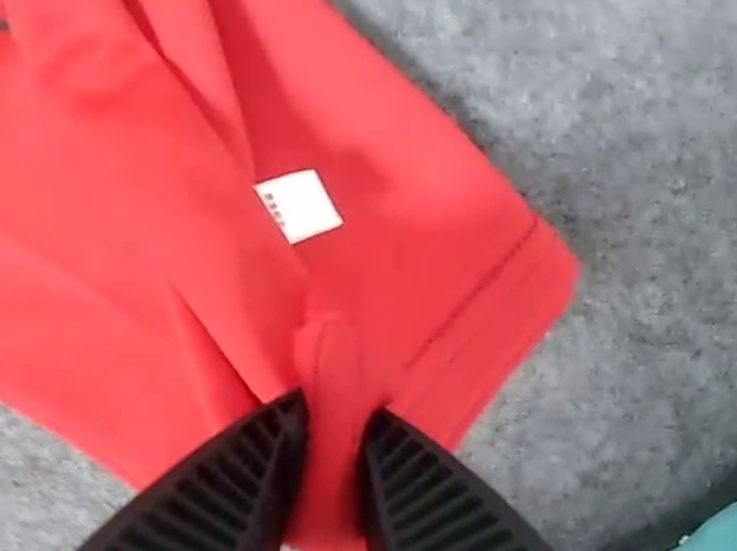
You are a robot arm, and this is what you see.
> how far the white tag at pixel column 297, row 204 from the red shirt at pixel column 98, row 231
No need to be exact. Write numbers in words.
Five centimetres.
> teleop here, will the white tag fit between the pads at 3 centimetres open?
Yes.
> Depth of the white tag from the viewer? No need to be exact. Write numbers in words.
Eighteen centimetres.
